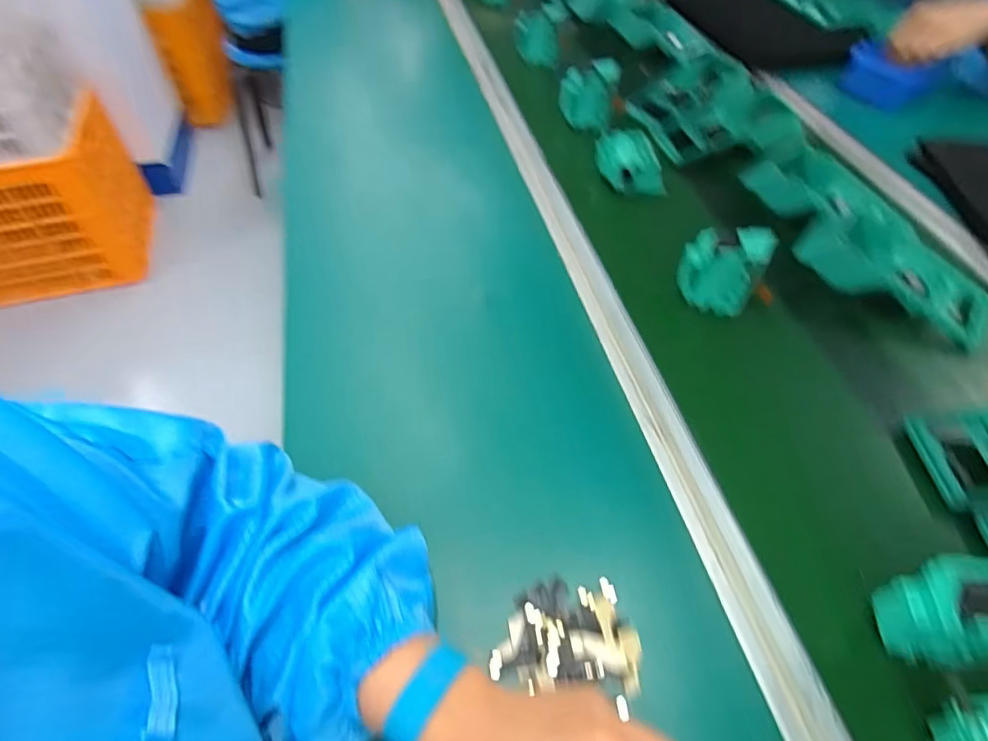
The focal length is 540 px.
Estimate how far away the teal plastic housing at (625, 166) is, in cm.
69.0
